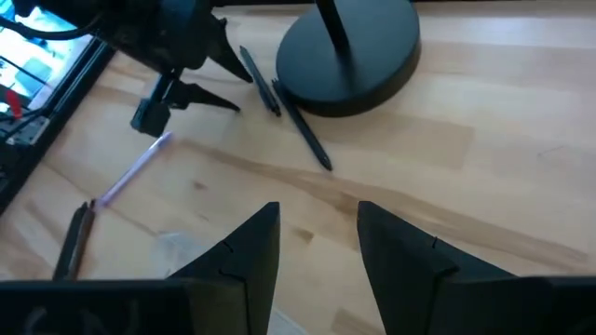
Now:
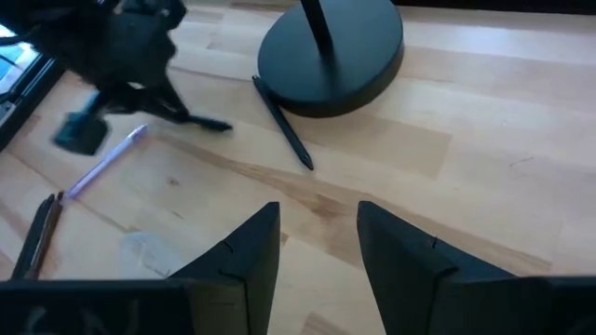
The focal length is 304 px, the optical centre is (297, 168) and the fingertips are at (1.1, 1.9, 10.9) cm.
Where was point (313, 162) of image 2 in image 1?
[332, 161]
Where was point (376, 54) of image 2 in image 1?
[393, 52]
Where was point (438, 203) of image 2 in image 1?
[463, 196]
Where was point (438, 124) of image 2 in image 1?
[459, 117]
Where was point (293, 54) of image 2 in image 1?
[310, 55]
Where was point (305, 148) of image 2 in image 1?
[323, 147]
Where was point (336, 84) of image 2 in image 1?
[354, 83]
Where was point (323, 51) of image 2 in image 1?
[340, 51]
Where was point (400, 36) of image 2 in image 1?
[417, 32]
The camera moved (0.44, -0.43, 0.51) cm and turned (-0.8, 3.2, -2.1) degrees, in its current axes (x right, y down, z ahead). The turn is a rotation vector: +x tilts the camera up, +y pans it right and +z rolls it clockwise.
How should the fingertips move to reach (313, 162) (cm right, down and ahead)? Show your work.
In image 1: (332, 161)
Lens distortion: small
Corrected for the turn = (332, 161) rotated by (0.8, -3.2, 2.1) degrees = (315, 158)
Parallax in y = 158 − 162 = -4 px, too small to triangulate
Depth ≈ 28.9 cm
Right of the camera = (x − centre x) × depth ÷ focal length = (313 − 297) × 28.9 ÷ 304 = 1.5 cm
Down from the camera = (y − centre y) × depth ÷ focal length = (162 − 168) × 28.9 ÷ 304 = -0.6 cm
From the fingertips = (right, down, depth) − fingertips = (1.5, -0.6, 28.9) − (1.1, 1.9, 10.9) = (0.4, -2.5, 18.0) cm
Between the fingers? no
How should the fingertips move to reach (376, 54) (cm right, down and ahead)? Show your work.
In image 1: (393, 52)
Lens distortion: small
Corrected for the turn = (393, 52) rotated by (0.8, -3.2, 2.1) degrees = (379, 52)
Parallax in x = 379 − 376 = 3 px, too small to triangulate
Depth ≈ 28.6 cm
Right of the camera = (x − centre x) × depth ÷ focal length = (376 − 297) × 28.6 ÷ 304 = 7.4 cm
Down from the camera = (y − centre y) × depth ÷ focal length = (54 − 168) × 28.6 ÷ 304 = -10.7 cm
From the fingertips = (right, down, depth) − fingertips = (7.4, -10.7, 28.6) − (1.1, 1.9, 10.9) = (6.3, -12.6, 17.7) cm
Between the fingers? no
